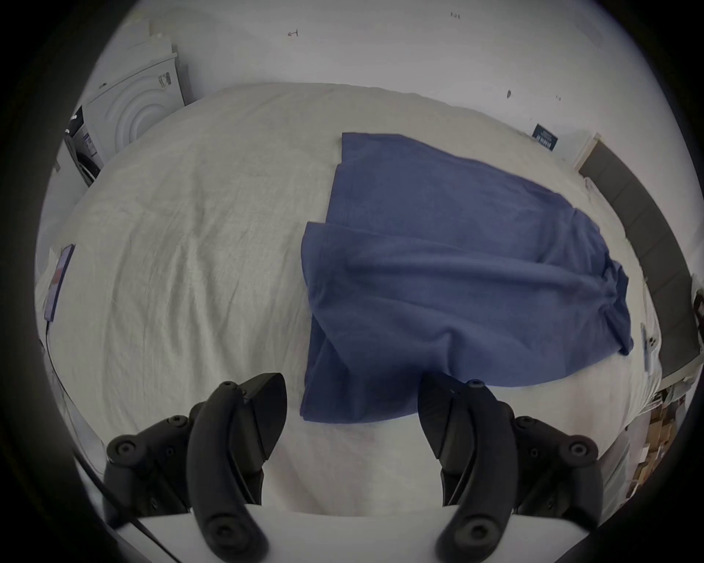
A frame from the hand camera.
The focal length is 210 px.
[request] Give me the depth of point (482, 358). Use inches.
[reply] About 5.3 inches.
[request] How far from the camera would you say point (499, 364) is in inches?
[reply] About 5.3 inches.
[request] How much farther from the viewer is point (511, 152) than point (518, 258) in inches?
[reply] About 7.3 inches.
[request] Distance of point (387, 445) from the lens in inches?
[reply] About 4.2 inches.
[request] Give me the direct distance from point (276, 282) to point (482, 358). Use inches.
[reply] About 6.8 inches.
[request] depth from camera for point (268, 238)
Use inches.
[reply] About 6.8 inches.
